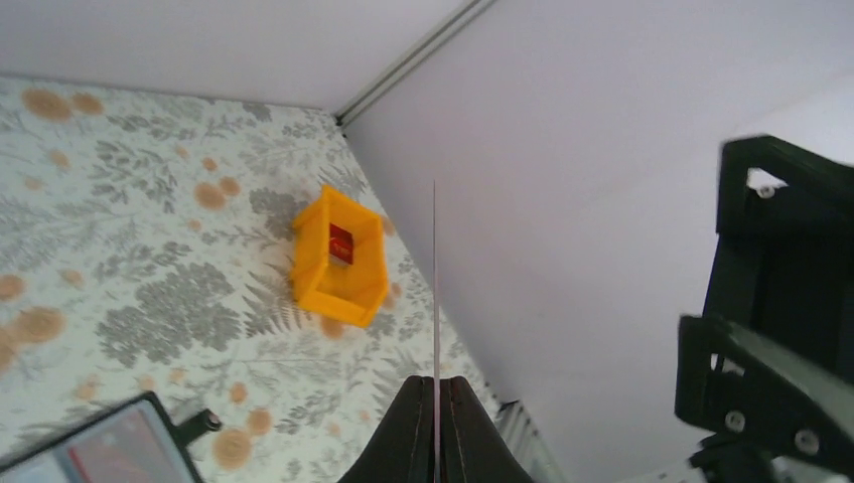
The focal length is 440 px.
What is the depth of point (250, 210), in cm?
60.5
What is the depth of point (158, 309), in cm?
44.3
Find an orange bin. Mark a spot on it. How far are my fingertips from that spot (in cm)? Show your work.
Where the fingertips would meet: at (437, 397), depth ≈ 9.5 cm
Orange bin: at (339, 277), depth ≈ 68.2 cm
Ahead = object depth − fingertip depth = 68.2 − 9.5 = 58.7 cm
Right of the fingertips ≈ -14.1 cm
Down from the fingertips ≈ 2.3 cm
Distance = √(ahead² + right² + down²) = √(58.7² + (-14.1)² + 2.3²) = 60.4 cm
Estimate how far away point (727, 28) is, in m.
0.665
